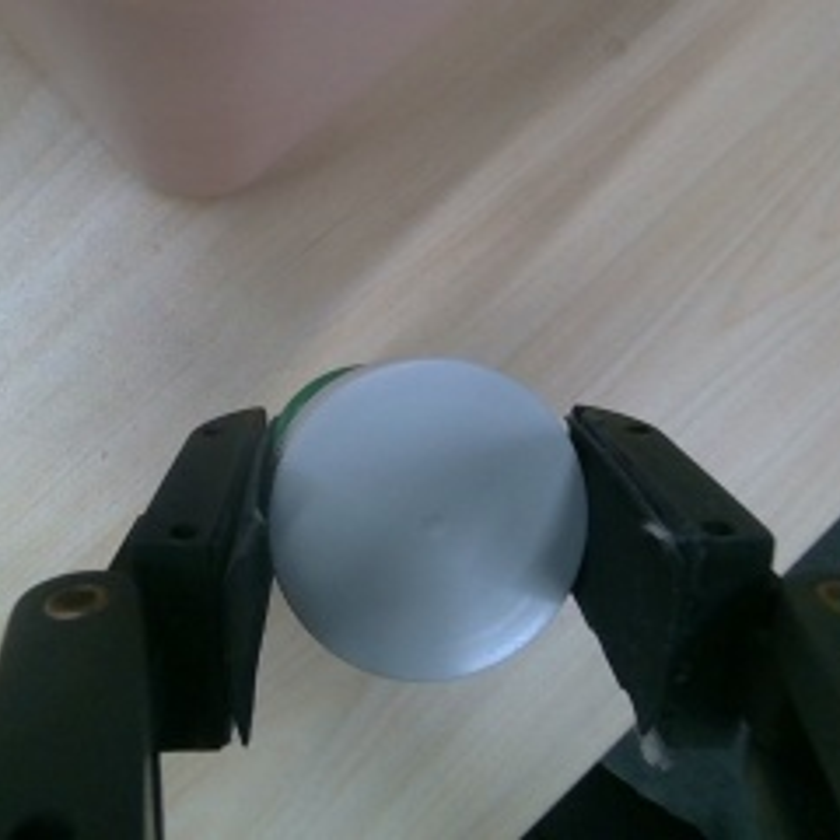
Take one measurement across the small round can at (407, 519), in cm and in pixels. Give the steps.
Actual span ~ 3.6 cm
Opposite edges: (267, 519), (586, 519)
Span in pixels = 586 - 267 = 319 px
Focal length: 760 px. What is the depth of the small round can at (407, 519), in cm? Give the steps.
Depth = focal length * actual span / span in pixels = 760 * 3.6 / 319 = 8.6 cm
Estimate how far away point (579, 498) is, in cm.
8.7
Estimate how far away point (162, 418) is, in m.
0.192
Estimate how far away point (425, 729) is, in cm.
21.3
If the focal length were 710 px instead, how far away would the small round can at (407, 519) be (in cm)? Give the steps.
Depth = focal length * actual span / span in pixels = 710 * 3.6 / 319 = 8.0 cm
